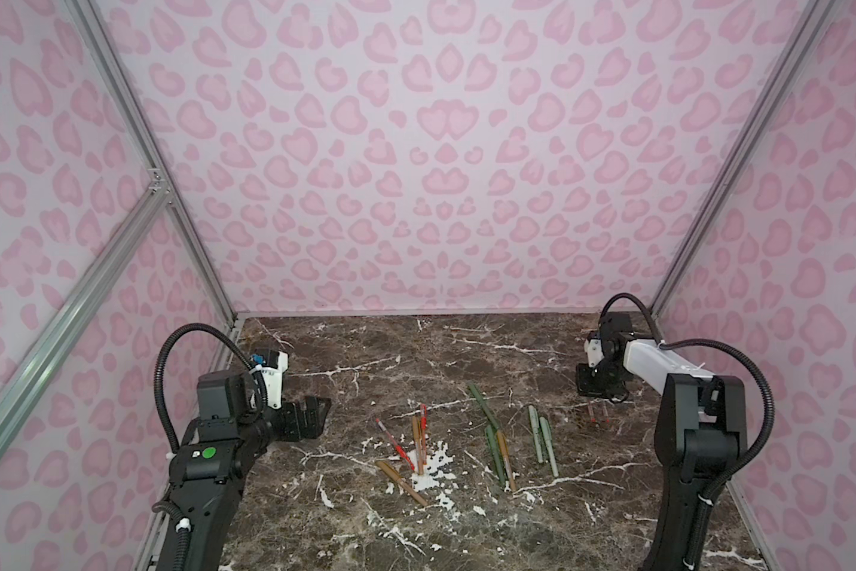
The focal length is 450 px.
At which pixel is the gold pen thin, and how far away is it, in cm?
(501, 435), 98.4 cm
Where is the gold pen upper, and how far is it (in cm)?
(416, 423), 100.2 cm
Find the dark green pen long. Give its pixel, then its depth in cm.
(470, 384), 107.1 cm
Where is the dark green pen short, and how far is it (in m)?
(491, 438), 0.977 m
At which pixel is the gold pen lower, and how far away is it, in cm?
(382, 463), 94.4 cm
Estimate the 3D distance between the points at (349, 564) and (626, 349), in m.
0.634
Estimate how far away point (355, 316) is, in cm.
122.8
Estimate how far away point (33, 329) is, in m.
0.663
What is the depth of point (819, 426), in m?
0.775
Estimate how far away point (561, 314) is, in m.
1.228
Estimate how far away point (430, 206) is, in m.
1.030
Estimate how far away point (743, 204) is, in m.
0.934
